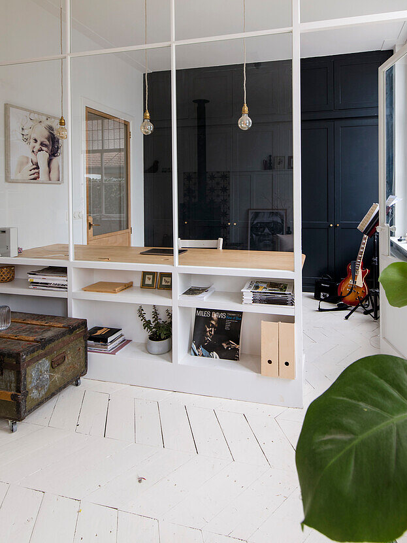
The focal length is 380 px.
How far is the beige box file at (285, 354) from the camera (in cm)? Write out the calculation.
Opposite edges: (287, 322), (286, 379)
Real size ≈ 31.8 cm
Size in pixels = √((287 - 286)² + (379 - 322)²) = 57 px
Depth = focal length · real size / size in pixels = 380 · 31.8 / 57 = 212.0 cm
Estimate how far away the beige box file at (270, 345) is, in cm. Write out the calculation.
Opposite edges: (269, 321), (269, 377)
Real size ≈ 31.6 cm
Size in pixels = 377 - 321 = 56 px
Depth = focal length · real size / size in pixels = 380 · 31.6 / 56 = 214.4 cm
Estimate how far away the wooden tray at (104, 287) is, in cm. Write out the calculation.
Opposite edges: (82, 287), (130, 287)
Real size ≈ 32.5 cm
Size in pixels = 130 - 82 = 48 px
Depth = focal length · real size / size in pixels = 380 · 32.5 / 48 = 257.3 cm
